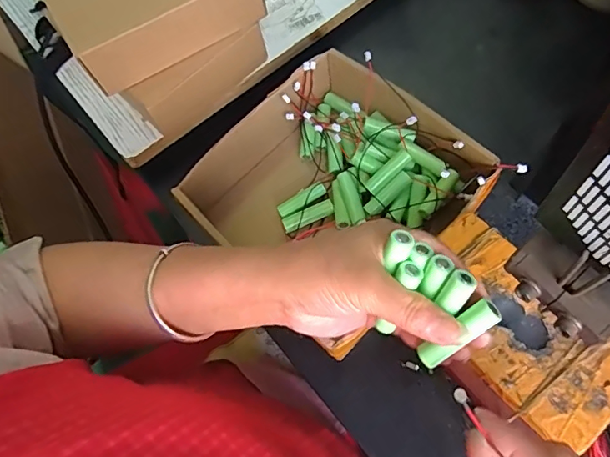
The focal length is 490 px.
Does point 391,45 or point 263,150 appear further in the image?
point 391,45

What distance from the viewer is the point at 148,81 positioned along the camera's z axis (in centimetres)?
43.9

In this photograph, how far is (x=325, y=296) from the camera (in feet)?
0.88

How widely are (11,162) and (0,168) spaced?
2.0 cm

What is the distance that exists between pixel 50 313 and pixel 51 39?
33.8cm

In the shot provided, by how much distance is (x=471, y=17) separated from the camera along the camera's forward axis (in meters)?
0.53

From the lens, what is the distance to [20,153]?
750 mm

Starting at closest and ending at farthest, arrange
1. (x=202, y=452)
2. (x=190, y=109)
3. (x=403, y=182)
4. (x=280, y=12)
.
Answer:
1. (x=202, y=452)
2. (x=403, y=182)
3. (x=190, y=109)
4. (x=280, y=12)

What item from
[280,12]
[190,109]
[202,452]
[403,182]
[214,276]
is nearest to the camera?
[202,452]

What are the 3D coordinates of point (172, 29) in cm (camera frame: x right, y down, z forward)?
(-11.0, -16.7, 41.0)

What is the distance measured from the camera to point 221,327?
31.8cm

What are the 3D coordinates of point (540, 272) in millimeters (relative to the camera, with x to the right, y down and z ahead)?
(113, 21, 229)

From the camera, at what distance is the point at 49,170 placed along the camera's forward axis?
2.522ft

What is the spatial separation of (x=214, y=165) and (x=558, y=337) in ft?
1.02

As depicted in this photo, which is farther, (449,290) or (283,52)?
(283,52)

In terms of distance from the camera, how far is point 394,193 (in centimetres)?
42.7

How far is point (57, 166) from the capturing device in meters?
0.77

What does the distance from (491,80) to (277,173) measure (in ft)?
0.83

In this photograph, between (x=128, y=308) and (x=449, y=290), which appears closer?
(x=449, y=290)

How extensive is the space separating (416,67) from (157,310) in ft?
1.25

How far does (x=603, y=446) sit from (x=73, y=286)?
36.5 centimetres

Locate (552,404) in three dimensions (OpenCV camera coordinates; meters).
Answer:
(0.151, 0.107, 0.295)

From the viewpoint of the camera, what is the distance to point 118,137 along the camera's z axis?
488 millimetres
